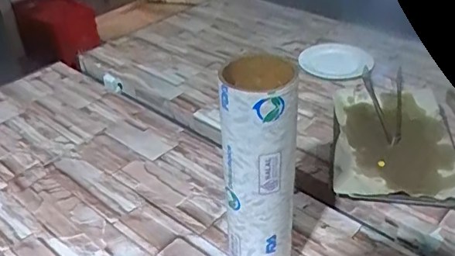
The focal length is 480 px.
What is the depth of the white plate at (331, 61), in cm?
113.3
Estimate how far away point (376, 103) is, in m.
0.960
